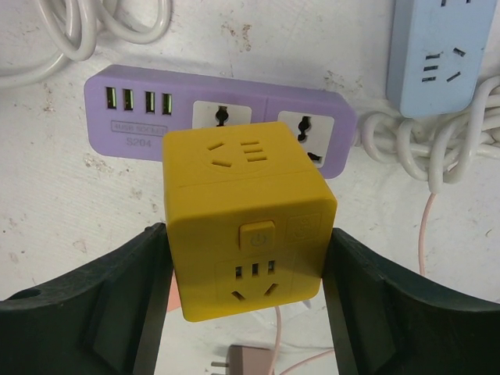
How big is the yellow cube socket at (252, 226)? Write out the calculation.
Physical span ≈ 7.8 cm
Endpoints: (242, 125), (261, 308)
Apparent span = √((261 - 242)² + (308 - 125)²) = 184 px
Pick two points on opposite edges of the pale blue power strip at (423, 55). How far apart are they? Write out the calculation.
Physical span ≈ 4.9 cm
Endpoints: (391, 52), (482, 62)
Apparent span = √((482 - 391)² + (62 - 52)²) = 92 px
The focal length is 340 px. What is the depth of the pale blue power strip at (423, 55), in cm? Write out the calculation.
Distance = focal length · physical span / apparent span = 340 · 4.9 / 92 = 18.1 cm
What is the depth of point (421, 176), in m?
0.214
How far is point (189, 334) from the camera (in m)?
0.337
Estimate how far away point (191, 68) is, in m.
0.213
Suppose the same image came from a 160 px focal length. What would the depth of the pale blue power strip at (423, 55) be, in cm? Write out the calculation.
Distance = focal length · physical span / apparent span = 160 · 4.9 / 92 = 8.5 cm
